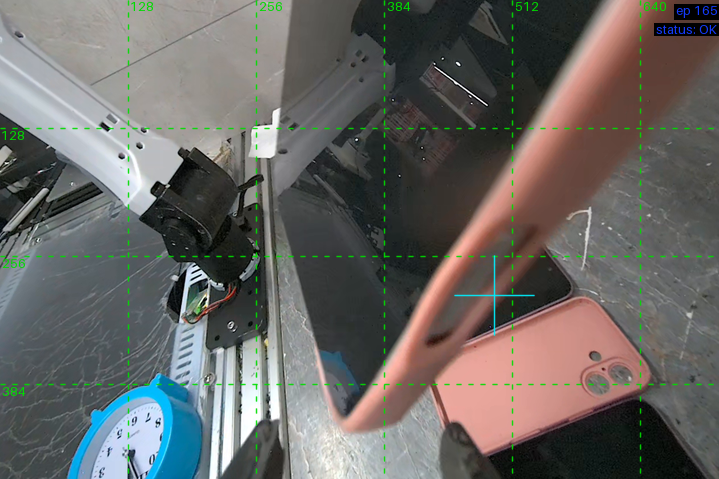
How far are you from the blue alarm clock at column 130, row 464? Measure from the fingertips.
338 mm
